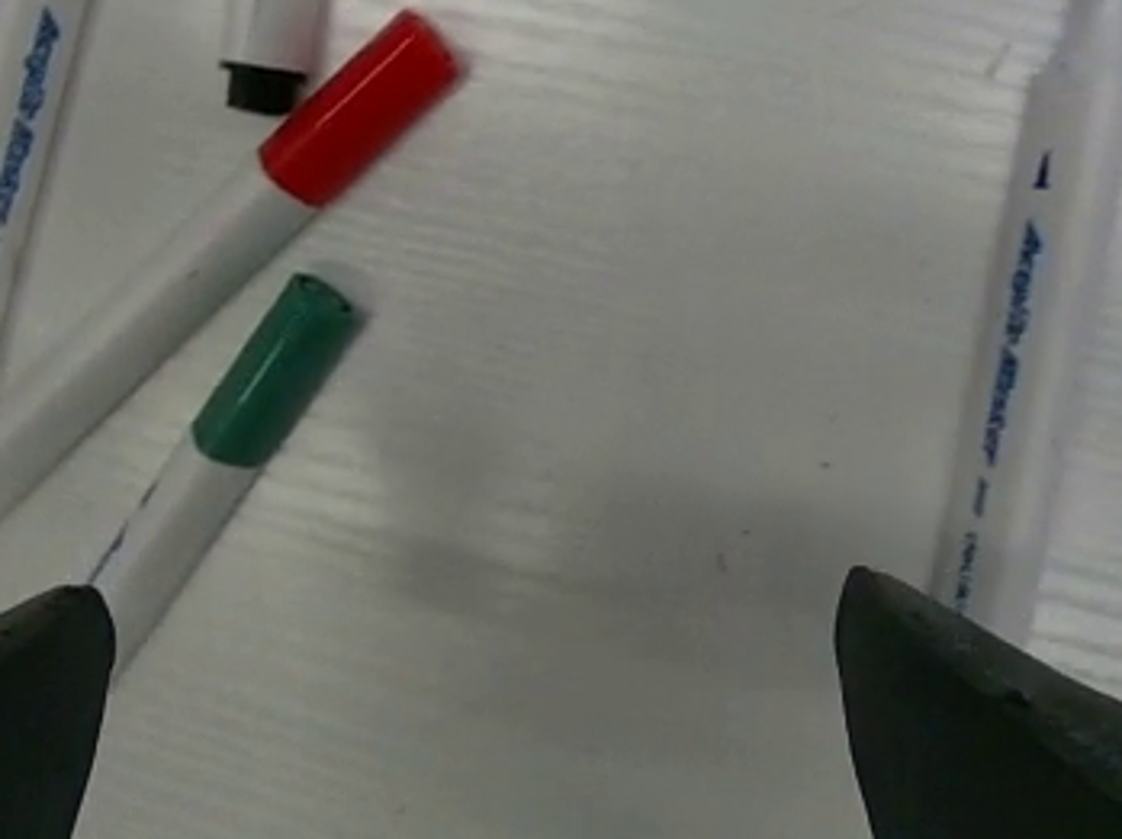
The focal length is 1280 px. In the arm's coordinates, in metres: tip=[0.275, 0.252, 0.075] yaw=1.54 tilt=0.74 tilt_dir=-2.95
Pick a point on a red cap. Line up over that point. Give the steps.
Red cap: pixel (403, 69)
Spot straight below the gripper: (541, 523)
Gap right in the picture ≈ -0.017 m
Gap up in the picture ≈ 0.067 m
Picture right, in the arm's axes = (cos(yaw), sin(yaw)) = (cos(1.54), sin(1.54)) = (0.031, 1.000)
Picture up, in the arm's axes = (-sin(yaw), cos(yaw)) = (-1.000, 0.031)
Move = gap right × picture right + gap up × picture up = -0.017 × (0.031, 1.000) + 0.067 × (-1.000, 0.031) = (-0.068, -0.015) m
New position = tip + move = (0.275, 0.252) + (-0.068, -0.015) = (0.207, 0.237) m
Distance to move = √((-0.068)² + (-0.015)²) = 0.070 m
Lined up already (within 0.02 m)? 0.070 ≥ 0.02, so no
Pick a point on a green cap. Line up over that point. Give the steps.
Green cap: pixel (303, 332)
Spot straight below the gripper: (541, 523)
Gap right in the picture ≈ -0.034 m
Gap up in the picture ≈ 0.030 m
Picture right, in the arm's axes = (cos(yaw), sin(yaw)) = (cos(1.54), sin(1.54)) = (0.031, 1.000)
Picture up, in the arm's axes = (-sin(yaw), cos(yaw)) = (-1.000, 0.031)
Move = gap right × picture right + gap up × picture up = -0.034 × (0.031, 1.000) + 0.030 × (-1.000, 0.031) = (-0.031, -0.033) m
New position = tip + move = (0.275, 0.252) + (-0.031, -0.033) = (0.244, 0.219) m
Distance to move = √((-0.031)² + (-0.033)²) = 0.045 m
Lined up already (within 0.02 m)? 0.045 ≥ 0.02, so no
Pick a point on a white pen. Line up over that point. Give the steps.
White pen: pixel (1062, 188)
Spot straight below the gripper: (541, 523)
Gap right in the picture ≈ 0.072 m
Gap up in the picture ≈ 0.049 m
Picture right, in the arm's axes = (cos(yaw), sin(yaw)) = (cos(1.54), sin(1.54)) = (0.031, 1.000)
Picture up, in the arm's axes = (-sin(yaw), cos(yaw)) = (-1.000, 0.031)
Move = gap right × picture right + gap up × picture up = 0.072 × (0.031, 1.000) + 0.049 × (-1.000, 0.031) = (-0.047, 0.074) m
New position = tip + move = (0.275, 0.252) + (-0.047, 0.074) = (0.228, 0.326) m
Distance to move = √((-0.047)² + 0.074²) = 0.088 m
Lined up already (within 0.02 m)? 0.088 ≥ 0.02, so no
